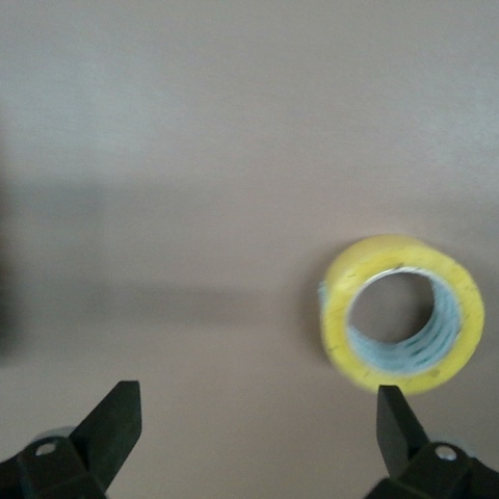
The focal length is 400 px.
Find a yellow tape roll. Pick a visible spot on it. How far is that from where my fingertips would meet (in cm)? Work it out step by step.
Where the fingertips would meet: at (259, 406), depth ≈ 16.4 cm
Yellow tape roll: at (419, 363), depth ≈ 29.4 cm
Forward = object depth - fingertip depth = 29.4 - 16.4 = 13.0 cm
Right of the fingertips ≈ 10.9 cm
Down from the fingertips ≈ 1.8 cm
Total distance = sqrt(forward^2 + right^2 + down^2) = sqrt(13.0^2 + 10.9^2 + 1.8^2) = 17.1 cm
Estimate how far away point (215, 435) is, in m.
0.353
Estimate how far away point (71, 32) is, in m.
0.285
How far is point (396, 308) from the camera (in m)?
0.323
